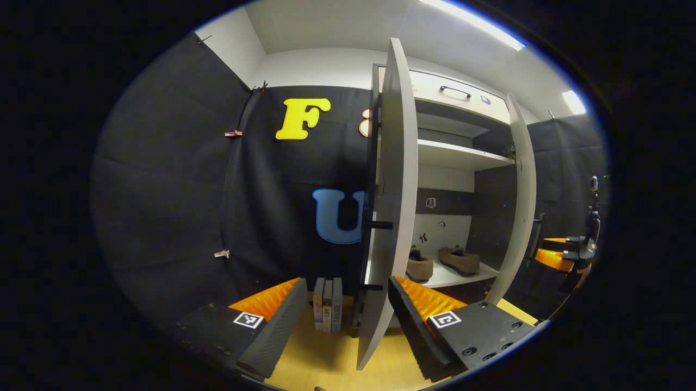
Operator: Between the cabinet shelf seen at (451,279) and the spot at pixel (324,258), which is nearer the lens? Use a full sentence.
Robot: In the comparison between the spot at pixel (324,258) and the cabinet shelf seen at (451,279), the closer to the camera is the cabinet shelf seen at (451,279).
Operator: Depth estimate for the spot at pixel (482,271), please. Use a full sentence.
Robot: The distance between the camera and the spot at pixel (482,271) comes out to 0.446 metres.
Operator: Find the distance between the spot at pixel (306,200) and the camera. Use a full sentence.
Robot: The distance between the camera and the spot at pixel (306,200) comes out to 0.924 metres.
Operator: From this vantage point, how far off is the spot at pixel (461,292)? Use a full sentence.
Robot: The spot at pixel (461,292) has a depth from the camera of 0.540 metres.
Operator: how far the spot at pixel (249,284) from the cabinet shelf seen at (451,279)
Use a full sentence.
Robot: The cabinet shelf seen at (451,279) lies at a distance from the spot at pixel (249,284) of about 1.036 metres.
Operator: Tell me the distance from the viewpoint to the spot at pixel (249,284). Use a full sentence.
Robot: From where the picture was taken, the spot at pixel (249,284) is about 0.804 metres away.
